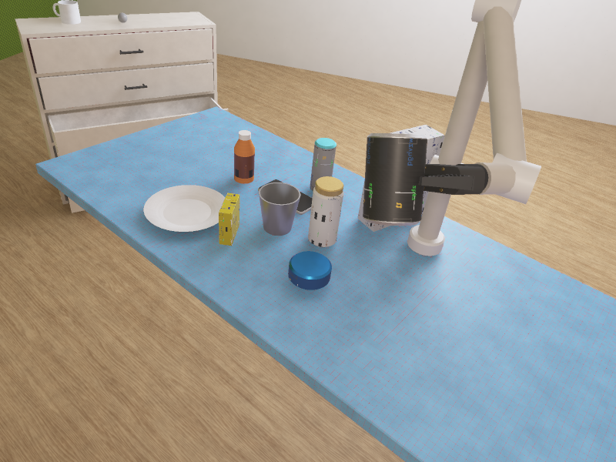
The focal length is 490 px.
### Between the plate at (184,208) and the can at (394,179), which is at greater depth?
plate

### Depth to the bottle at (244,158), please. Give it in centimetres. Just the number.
120.6

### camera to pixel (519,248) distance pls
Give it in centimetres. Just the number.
257.5

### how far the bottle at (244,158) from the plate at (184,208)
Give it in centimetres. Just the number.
19.5

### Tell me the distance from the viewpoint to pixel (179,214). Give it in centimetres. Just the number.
111.3

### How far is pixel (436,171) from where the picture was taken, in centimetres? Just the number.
64.7

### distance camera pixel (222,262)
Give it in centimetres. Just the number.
100.0

